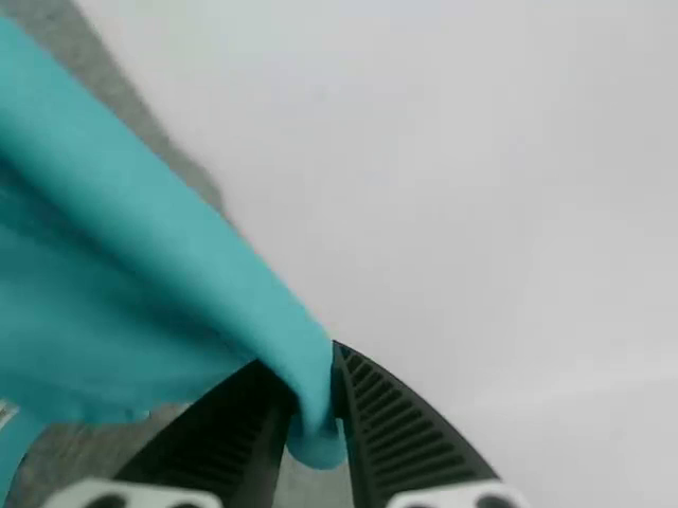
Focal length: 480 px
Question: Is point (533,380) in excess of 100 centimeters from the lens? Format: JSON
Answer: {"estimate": false}

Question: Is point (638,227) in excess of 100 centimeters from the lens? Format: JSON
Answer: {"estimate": false}

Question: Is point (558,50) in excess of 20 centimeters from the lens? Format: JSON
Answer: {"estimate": true}

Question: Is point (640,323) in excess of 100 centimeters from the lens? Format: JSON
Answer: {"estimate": false}

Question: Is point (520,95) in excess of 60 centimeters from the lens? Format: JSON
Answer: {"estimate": false}

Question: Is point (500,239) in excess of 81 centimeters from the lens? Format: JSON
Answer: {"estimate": false}

